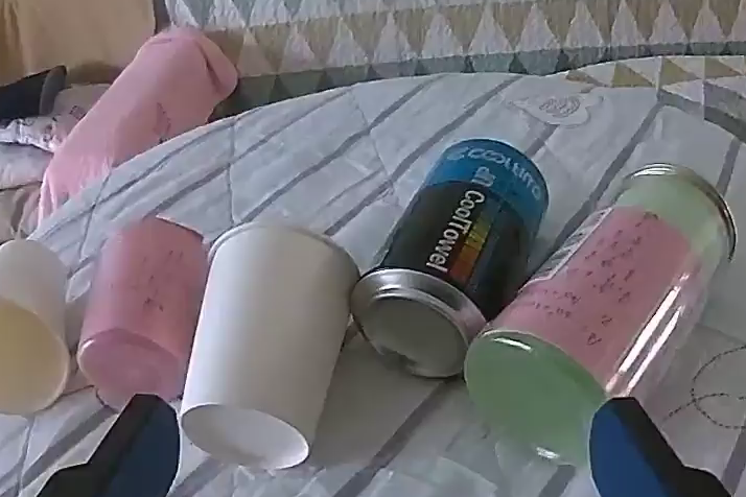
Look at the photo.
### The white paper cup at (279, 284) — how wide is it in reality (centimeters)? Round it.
Approximately 6 cm.

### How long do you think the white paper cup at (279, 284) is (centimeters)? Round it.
It's 10 cm long.

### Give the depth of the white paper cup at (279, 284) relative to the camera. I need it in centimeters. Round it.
Looks like 26 cm.

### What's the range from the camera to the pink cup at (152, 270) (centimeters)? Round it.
Approximately 29 cm.

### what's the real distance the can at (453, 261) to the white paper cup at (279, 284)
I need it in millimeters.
Approximately 71 mm.

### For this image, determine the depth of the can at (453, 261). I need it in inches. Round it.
10 in, roughly.

